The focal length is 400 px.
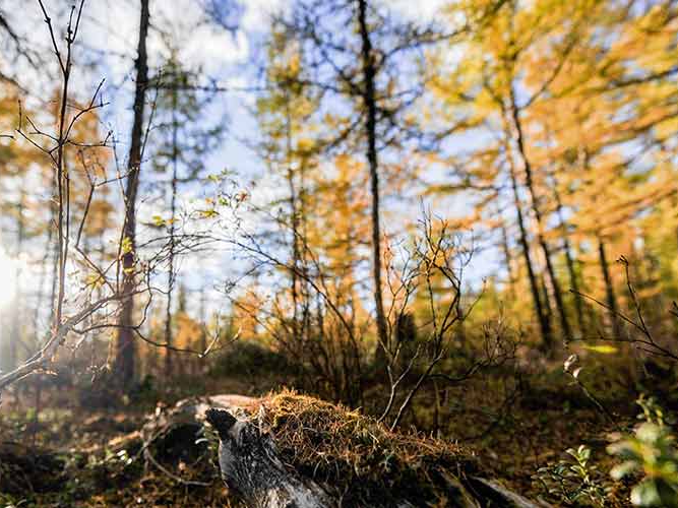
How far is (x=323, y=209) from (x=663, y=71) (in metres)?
7.14

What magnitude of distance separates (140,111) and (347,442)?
18.5ft

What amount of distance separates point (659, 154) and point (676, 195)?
0.94m

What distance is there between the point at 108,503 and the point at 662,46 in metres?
11.4

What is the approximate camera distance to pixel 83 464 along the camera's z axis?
13.2 ft

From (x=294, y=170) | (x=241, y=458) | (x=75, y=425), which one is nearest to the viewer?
(x=241, y=458)

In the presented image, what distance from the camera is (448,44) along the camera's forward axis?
343 inches

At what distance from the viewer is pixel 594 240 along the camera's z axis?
11445 millimetres

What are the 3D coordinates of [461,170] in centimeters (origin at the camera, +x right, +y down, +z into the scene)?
(315, -220, 1084)

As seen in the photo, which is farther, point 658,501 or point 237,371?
point 237,371

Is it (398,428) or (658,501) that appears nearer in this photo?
(658,501)

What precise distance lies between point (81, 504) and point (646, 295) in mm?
19943

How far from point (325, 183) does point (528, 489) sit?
7833mm

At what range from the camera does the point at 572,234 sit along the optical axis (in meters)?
9.76

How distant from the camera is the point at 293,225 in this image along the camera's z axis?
409 centimetres

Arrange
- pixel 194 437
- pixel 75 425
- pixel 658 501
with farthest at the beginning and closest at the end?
pixel 75 425
pixel 194 437
pixel 658 501

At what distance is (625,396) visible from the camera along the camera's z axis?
6.30m

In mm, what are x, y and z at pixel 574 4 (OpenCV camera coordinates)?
(4906, -5256, 8917)

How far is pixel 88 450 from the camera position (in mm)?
3969

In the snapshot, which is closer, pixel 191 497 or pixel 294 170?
pixel 191 497

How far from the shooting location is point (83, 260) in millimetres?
2861

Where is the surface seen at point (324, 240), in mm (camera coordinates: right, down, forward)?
(-428, -358, 10533)

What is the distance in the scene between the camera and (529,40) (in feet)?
32.4
